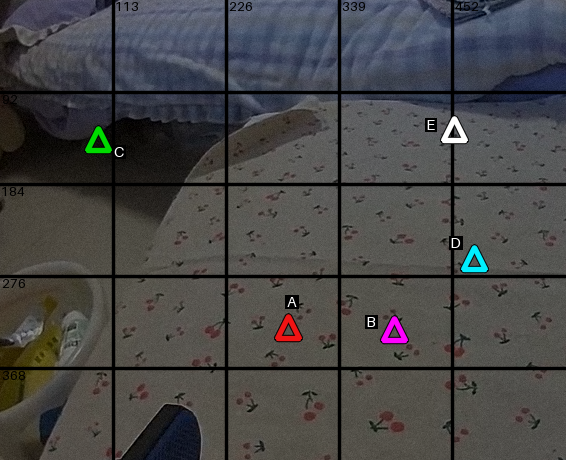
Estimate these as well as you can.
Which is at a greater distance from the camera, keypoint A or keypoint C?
keypoint C
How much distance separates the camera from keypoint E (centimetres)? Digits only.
49
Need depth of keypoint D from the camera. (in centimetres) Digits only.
32
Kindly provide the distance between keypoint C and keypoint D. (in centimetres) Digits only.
138
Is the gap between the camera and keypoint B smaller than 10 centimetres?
No.
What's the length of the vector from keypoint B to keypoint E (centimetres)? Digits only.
29
